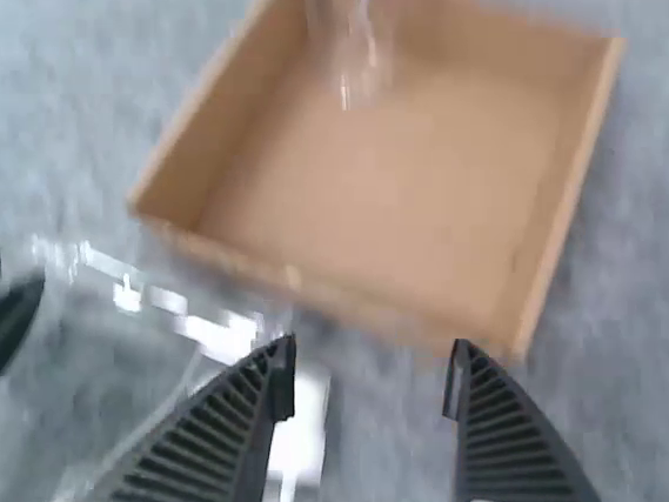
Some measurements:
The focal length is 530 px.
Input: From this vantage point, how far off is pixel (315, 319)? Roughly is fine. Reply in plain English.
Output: The camera is 10 in from pixel (315, 319).
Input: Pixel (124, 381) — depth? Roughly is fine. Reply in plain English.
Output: I'd say 10 in.
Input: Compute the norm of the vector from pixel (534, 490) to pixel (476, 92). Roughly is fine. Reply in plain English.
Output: Around 11 in, point to point.
